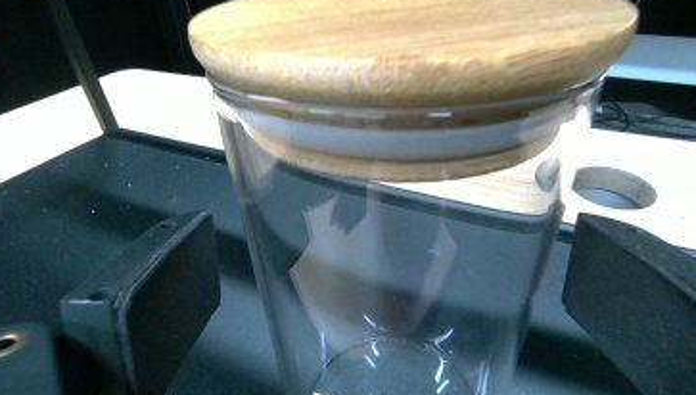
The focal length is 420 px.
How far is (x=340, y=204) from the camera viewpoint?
0.059 m

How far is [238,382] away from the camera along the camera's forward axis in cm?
15.2

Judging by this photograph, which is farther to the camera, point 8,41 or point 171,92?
point 8,41

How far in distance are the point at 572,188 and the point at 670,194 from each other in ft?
0.180

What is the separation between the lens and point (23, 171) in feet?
1.079

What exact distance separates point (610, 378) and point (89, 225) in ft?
0.869

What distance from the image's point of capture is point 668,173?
0.894ft

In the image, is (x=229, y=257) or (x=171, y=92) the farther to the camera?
(x=171, y=92)

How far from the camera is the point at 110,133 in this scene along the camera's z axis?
340 mm

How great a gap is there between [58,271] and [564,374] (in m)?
0.233

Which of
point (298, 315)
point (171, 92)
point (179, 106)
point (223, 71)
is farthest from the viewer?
point (171, 92)

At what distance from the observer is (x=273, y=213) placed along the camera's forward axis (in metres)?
0.067

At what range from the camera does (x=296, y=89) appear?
0.157ft

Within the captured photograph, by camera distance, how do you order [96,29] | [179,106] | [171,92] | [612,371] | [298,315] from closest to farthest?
[298,315] < [612,371] < [179,106] < [171,92] < [96,29]

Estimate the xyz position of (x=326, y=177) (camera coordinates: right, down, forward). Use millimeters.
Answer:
(-3, -3, 57)

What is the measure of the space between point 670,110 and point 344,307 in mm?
2097

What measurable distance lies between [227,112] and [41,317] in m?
0.184

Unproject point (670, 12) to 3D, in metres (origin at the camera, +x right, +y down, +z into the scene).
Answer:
(1.142, -0.656, 1.455)

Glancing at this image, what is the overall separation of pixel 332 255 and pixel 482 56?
3.6 centimetres

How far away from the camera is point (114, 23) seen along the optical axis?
119.6cm

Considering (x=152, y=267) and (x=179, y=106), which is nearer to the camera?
(x=152, y=267)

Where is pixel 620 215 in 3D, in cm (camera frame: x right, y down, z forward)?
(15.9, 1.1, 23.9)

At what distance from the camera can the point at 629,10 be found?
54mm
